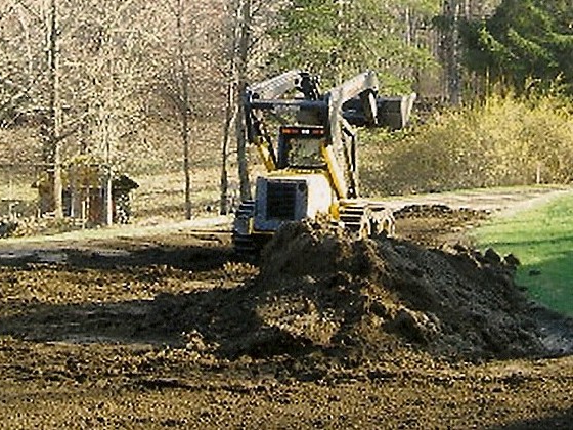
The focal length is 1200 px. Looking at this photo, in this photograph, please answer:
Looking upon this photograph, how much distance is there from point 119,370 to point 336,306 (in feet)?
7.76

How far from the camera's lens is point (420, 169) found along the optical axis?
1492 inches

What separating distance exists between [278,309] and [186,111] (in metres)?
26.5

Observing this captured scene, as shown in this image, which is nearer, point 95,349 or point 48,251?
point 95,349

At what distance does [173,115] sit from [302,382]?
41588 mm

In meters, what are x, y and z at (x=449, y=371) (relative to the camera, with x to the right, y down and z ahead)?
(1.42, 1.36, 10.54)

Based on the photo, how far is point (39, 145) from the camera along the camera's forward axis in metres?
44.4

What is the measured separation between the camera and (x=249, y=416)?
885 cm

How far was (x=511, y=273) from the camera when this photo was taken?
52.5 ft

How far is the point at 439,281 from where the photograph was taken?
13385 mm

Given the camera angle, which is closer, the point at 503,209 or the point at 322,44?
the point at 503,209

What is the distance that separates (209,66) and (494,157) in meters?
11.2

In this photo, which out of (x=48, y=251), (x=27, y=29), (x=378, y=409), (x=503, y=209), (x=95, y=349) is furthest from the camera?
(x=27, y=29)

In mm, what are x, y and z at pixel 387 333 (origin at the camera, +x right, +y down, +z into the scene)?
(952, 1119, 11418)

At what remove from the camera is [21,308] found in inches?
573

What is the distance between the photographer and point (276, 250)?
14423 mm

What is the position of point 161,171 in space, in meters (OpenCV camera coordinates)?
(-5.09, -1.77, 48.47)

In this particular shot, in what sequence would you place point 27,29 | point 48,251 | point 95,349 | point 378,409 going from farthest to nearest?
1. point 27,29
2. point 48,251
3. point 95,349
4. point 378,409

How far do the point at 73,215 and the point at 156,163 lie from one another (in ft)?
48.7

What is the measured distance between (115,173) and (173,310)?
20.2 meters

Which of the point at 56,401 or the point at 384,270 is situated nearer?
the point at 56,401

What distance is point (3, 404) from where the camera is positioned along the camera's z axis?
9.41m

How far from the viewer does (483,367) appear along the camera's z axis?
10.8 m
